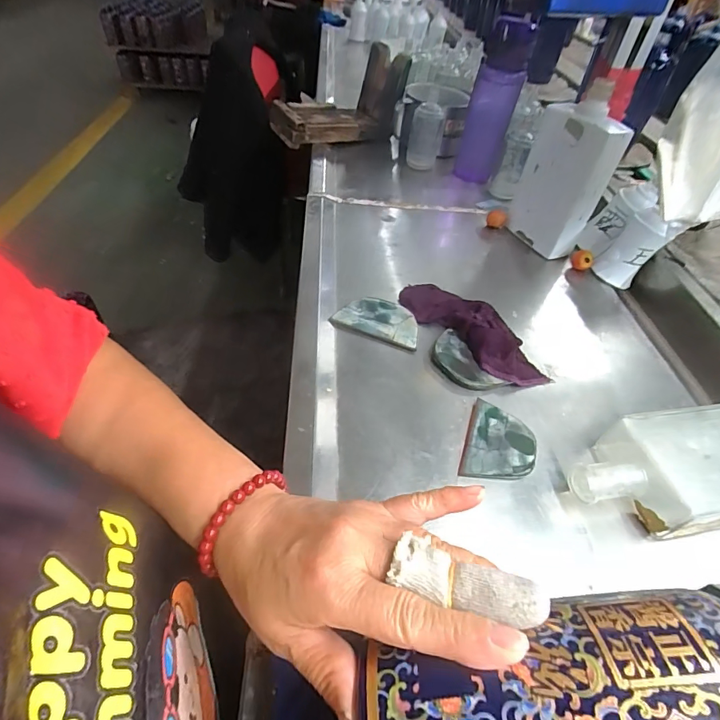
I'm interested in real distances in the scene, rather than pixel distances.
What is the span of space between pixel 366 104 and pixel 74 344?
834 millimetres

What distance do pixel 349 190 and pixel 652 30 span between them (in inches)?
17.99

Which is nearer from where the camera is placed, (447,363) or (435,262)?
(447,363)

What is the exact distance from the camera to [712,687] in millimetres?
150

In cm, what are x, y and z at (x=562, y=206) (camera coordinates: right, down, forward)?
(27.2, -20.6, 57.2)

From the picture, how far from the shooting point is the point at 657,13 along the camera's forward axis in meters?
0.485

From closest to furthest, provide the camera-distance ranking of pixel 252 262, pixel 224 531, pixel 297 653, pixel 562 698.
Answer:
1. pixel 562 698
2. pixel 297 653
3. pixel 224 531
4. pixel 252 262

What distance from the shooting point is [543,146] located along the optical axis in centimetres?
57.5

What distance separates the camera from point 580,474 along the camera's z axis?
34.0cm

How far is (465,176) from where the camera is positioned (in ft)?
2.570

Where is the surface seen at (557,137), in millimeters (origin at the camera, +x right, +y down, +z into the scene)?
(258, -290, 554)

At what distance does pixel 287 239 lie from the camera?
4.991ft

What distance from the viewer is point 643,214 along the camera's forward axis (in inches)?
22.45

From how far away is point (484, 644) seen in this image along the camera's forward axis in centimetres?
16.5

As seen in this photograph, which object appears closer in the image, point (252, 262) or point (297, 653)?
point (297, 653)

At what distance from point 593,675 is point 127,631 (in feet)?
0.608

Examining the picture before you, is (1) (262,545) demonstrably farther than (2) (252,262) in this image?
No

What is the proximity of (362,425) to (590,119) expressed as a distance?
1.572 feet

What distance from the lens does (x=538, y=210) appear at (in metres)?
0.617

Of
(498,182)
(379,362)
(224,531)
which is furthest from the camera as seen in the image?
(498,182)

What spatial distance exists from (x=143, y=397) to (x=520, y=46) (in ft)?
2.404

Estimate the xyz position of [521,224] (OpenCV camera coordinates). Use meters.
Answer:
(0.245, -0.206, 0.648)
